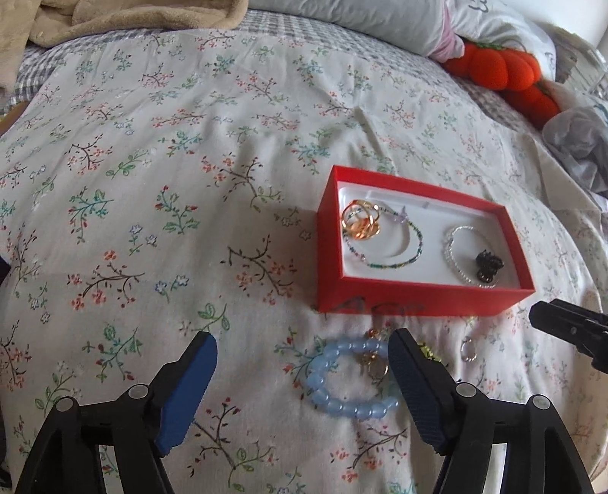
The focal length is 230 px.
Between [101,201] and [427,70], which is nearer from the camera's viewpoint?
[101,201]

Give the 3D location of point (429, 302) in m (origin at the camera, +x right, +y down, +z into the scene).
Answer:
(0.088, 0.032, 0.183)

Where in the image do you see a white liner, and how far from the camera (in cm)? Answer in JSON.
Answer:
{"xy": [432, 246], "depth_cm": 20.6}

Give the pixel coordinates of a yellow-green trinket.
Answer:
(429, 352)

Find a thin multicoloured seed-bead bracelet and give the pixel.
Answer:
[384,247]

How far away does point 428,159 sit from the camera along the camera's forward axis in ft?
1.04

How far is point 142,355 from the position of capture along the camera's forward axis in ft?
0.48

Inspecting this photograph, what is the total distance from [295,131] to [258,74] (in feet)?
0.49

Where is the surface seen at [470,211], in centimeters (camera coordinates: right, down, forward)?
(15.2, -4.1, 22.4)

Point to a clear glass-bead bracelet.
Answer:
[454, 250]

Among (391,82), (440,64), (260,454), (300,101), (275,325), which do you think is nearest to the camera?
(260,454)

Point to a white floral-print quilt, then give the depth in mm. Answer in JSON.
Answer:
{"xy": [151, 189], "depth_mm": 208}

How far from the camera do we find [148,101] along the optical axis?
10.86 inches

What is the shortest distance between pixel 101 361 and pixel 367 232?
0.20 m

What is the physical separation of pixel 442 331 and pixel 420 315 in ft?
0.09

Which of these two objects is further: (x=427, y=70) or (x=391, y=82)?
(x=427, y=70)

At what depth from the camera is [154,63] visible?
0.31m

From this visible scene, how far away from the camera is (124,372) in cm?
13.8

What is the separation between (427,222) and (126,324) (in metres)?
0.24

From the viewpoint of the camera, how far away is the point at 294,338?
0.18 m

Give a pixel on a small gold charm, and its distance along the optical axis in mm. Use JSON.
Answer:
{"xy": [374, 359], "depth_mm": 190}

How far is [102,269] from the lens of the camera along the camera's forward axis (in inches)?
6.46

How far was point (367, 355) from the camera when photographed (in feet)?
0.63
